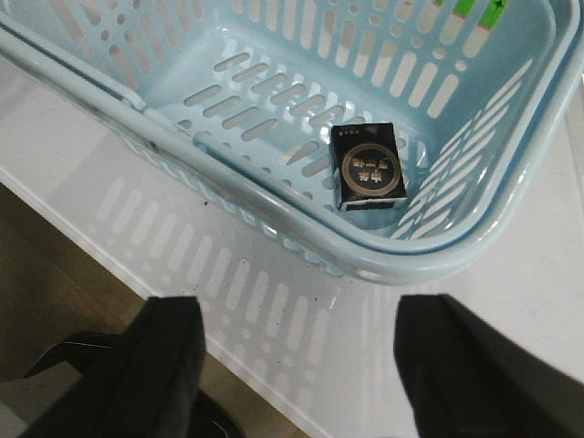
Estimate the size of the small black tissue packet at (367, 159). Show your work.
True span ≈ 7.6 cm
Edges: (365, 124), (371, 208)
Span in pixels = √((371 - 365)² + (208 - 124)²) = 84 px
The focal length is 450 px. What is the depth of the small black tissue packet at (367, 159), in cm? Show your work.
Depth = focal length · true span / span in pixels = 450 · 7.6 / 84 = 40.7 cm
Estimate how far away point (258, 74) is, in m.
0.442
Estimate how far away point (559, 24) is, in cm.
25.6
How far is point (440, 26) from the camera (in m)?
0.330
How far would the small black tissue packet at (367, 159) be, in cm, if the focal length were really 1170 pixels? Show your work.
Depth = focal length · true span / span in pixels = 1170 · 7.6 / 84 = 105.9 cm
